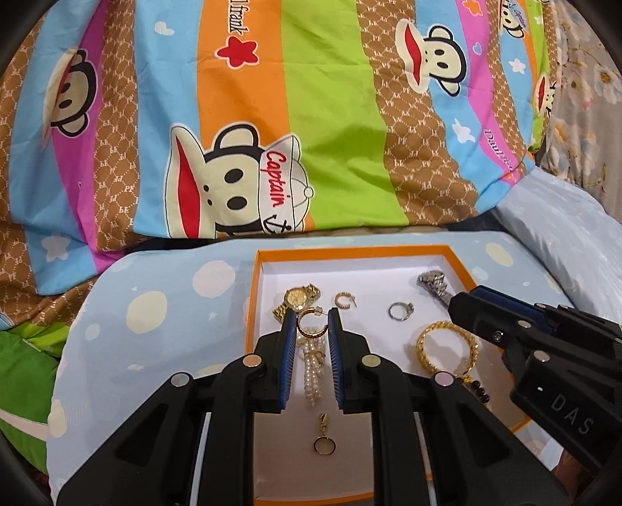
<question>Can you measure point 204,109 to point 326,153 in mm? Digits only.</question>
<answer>187</answer>
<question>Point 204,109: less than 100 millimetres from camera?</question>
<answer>No.</answer>
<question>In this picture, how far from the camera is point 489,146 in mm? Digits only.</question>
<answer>394</answer>
